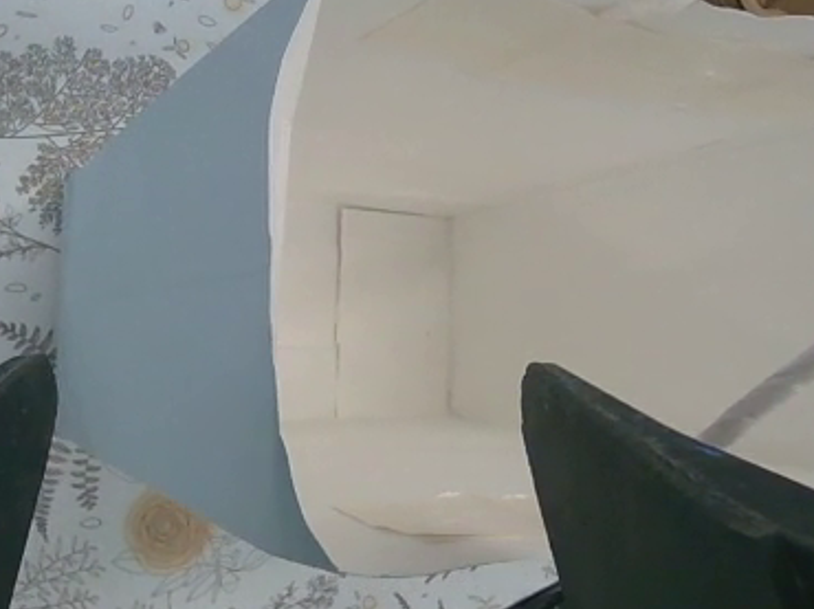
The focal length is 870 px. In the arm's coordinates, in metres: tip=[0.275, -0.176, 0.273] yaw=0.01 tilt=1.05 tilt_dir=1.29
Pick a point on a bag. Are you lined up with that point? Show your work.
Bag: pixel (449, 172)
Going straight down, the gripper lands at: (241, 381)
Gap right in the image ≈ 0.154 m
Gap up in the image ≈ 0.086 m
Image right, in the arm's axes = (cos(yaw), sin(yaw)) = (cos(0.01), sin(0.01)) = (1.000, 0.010)
Image up, in the arm's axes = (-sin(yaw), cos(yaw)) = (-0.010, 1.000)
Move = gap right × image right + gap up × image up = 0.154 × (1.000, 0.010) + 0.086 × (-0.010, 1.000) = (0.153, 0.088) m
New position = tip + move = (0.275, -0.176) + (0.153, 0.088) = (0.428, -0.088) m
Distance to move = √(0.153² + 0.088²) = 0.177 m
Lined up (within 0.02 m)? 0.177 ≥ 0.02, so no
